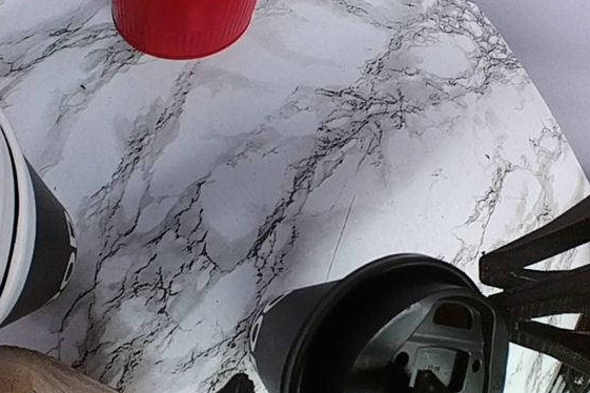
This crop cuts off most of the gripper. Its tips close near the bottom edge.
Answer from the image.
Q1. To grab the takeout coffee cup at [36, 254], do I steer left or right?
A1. left

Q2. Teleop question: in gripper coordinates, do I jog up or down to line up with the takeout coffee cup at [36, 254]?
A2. up

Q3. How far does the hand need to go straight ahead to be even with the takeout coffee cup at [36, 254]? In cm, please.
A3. 0.8 cm

